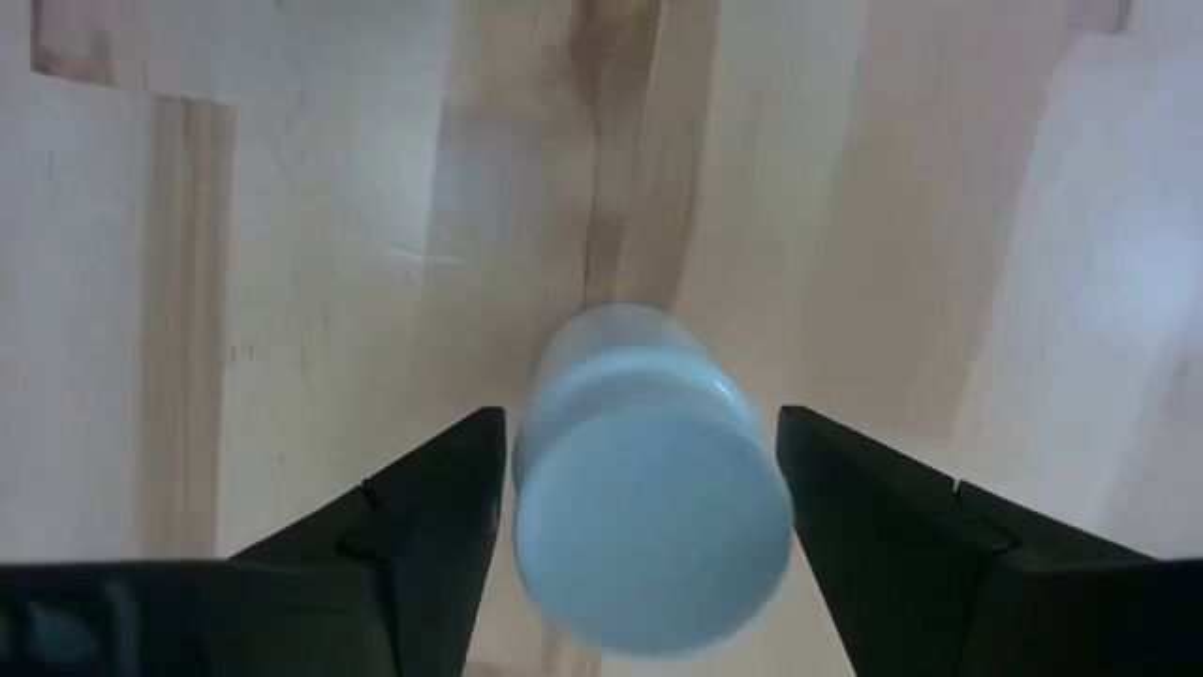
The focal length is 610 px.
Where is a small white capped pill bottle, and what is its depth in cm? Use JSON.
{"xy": [649, 480], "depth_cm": 7.7}
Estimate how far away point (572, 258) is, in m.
0.139
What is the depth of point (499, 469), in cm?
9.6
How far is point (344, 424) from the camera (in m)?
0.145
